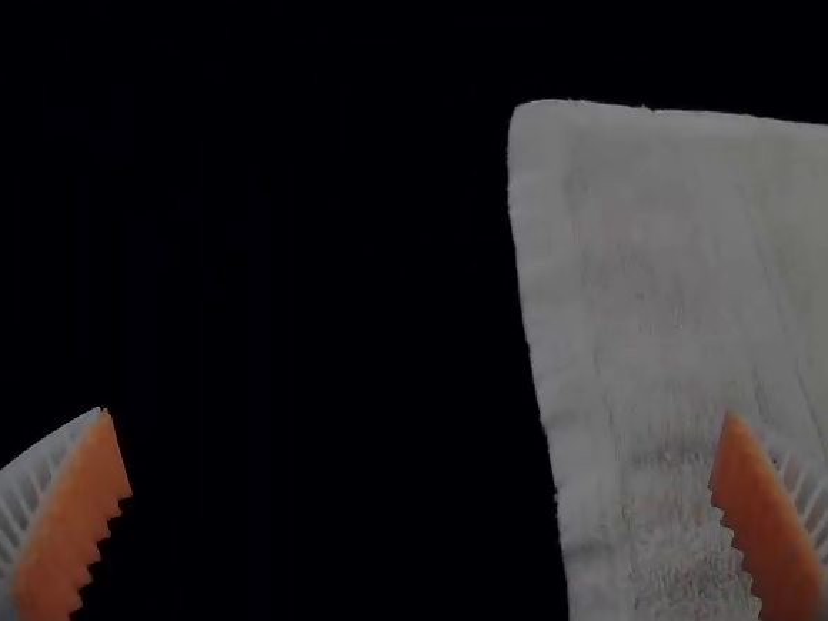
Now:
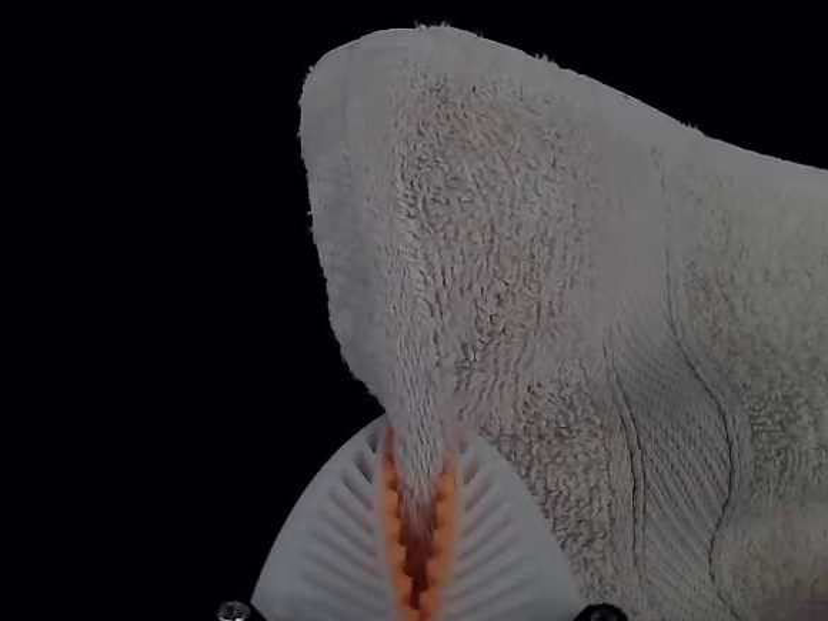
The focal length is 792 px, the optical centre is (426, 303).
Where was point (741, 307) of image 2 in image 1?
out of view
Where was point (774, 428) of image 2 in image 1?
out of view
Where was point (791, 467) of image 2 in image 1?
out of view
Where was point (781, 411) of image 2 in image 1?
out of view
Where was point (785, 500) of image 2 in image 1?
out of view
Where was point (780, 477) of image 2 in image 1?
out of view
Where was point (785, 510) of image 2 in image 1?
out of view
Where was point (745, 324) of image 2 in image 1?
out of view
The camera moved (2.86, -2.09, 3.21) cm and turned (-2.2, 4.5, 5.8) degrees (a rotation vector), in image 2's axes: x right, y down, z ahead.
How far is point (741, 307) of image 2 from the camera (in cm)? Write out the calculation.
In image 1: out of view, so can't triangulate
Estimated depth ≈ 15.9 cm
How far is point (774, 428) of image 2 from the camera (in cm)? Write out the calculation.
In image 1: out of view, so can't triangulate
Estimated depth ≈ 15.7 cm
